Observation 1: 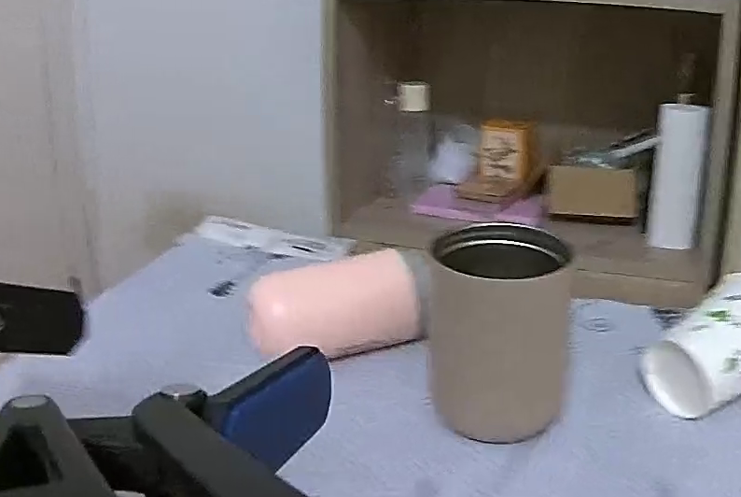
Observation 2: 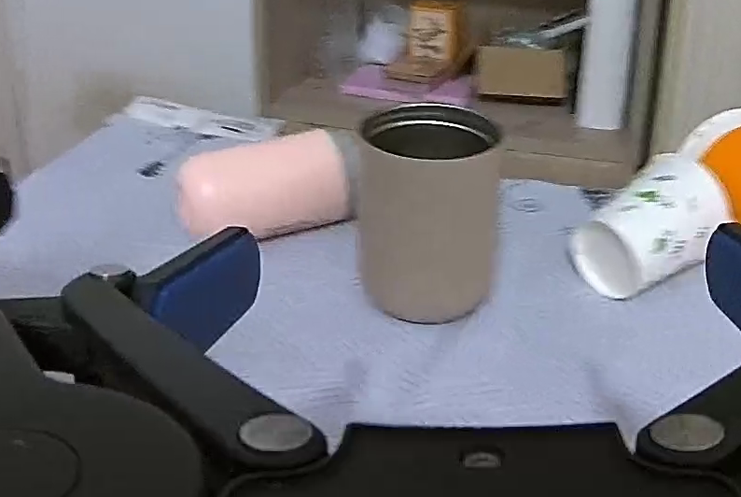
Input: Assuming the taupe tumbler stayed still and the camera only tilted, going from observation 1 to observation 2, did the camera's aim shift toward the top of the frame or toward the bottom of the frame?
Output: toward the bottom of the frame
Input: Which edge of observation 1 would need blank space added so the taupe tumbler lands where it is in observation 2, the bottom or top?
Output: bottom
